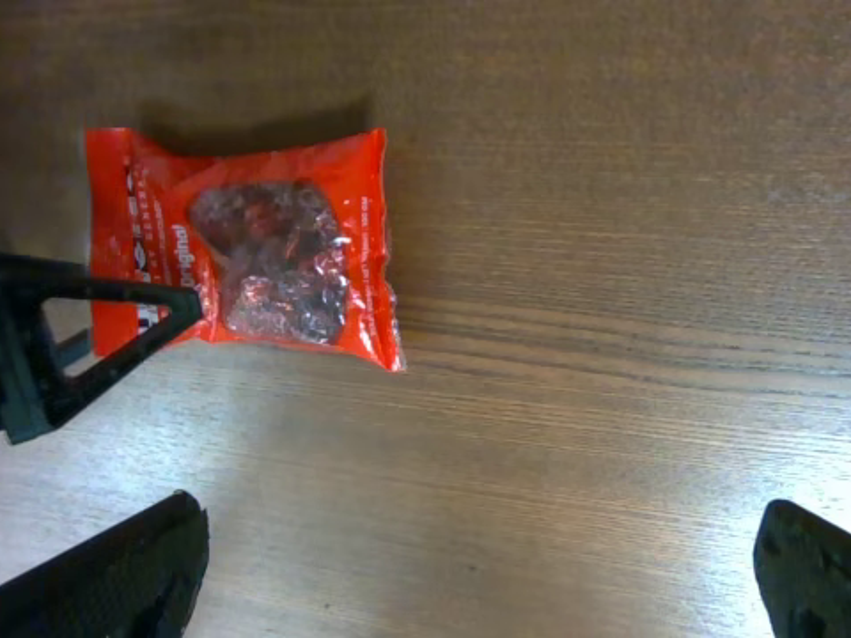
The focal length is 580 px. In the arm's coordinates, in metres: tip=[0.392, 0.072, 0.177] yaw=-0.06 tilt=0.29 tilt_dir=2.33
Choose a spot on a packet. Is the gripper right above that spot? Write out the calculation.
Packet: pixel (245, 227)
Going straight down, the gripper lands at: (566, 304)
Error right in the picture ≈ -0.148 m
Error up in the picture ≈ 0.035 m
Picture right, in the arm's axes = (cos(yaw), sin(yaw)) = (cos(-0.06), sin(-0.06)) = (0.998, -0.060)
Picture up, in the arm's axes = (-sin(yaw), cos(yaw)) = (0.060, 0.998)
Move = error right × picture right + error up × picture up = -0.148 × (0.998, -0.060) + 0.035 × (0.060, 0.998) = (-0.146, 0.044) m
New position = tip + move = (0.392, 0.072) + (-0.146, 0.044) = (0.246, 0.116) m
Distance to move = √((-0.146)² + 0.044²) = 0.152 m
Lined up (within 0.02 m)? 0.152 ≥ 0.02, so no
